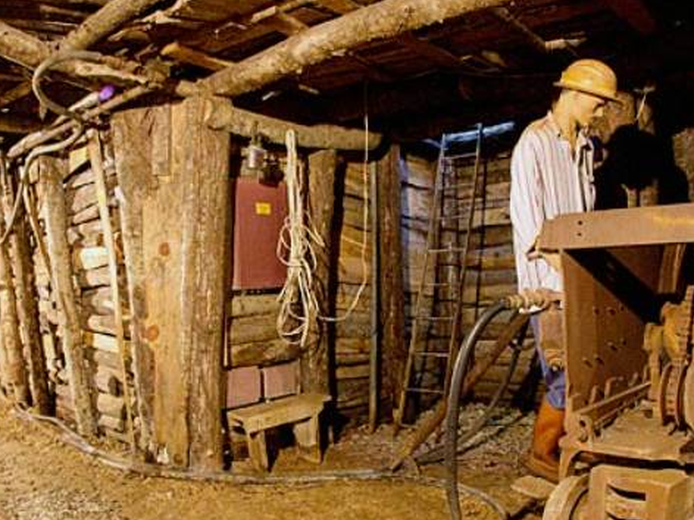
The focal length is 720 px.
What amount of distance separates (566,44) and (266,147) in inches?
98.1

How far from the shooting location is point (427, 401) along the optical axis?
778cm

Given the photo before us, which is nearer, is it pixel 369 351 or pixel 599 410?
pixel 599 410

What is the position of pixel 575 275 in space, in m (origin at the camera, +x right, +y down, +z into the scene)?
(1.04, 0.08, 3.48)

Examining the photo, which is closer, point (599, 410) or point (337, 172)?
point (599, 410)

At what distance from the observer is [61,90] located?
257 inches

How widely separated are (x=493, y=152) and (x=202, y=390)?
404 cm

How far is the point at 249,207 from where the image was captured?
612 cm

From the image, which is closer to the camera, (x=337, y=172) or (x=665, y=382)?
(x=665, y=382)

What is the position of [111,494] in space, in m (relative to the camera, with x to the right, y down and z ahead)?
(-1.81, 1.79, 5.31)

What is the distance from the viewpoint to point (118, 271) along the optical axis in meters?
6.33

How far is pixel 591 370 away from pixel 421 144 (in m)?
4.88

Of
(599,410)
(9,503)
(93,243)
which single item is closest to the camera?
(599,410)

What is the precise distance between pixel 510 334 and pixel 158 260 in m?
2.94

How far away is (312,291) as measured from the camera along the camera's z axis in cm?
656

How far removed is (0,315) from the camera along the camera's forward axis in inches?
357

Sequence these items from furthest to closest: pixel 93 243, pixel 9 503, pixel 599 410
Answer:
pixel 93 243
pixel 9 503
pixel 599 410

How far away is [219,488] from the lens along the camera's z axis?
5.41 meters

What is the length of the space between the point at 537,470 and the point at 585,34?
2976 mm

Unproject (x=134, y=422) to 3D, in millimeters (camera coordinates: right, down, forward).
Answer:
(-1886, 1435, 6158)

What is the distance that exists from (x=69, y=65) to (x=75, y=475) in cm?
335

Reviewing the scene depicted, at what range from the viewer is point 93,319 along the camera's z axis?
6.95 m

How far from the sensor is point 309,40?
4.64 m
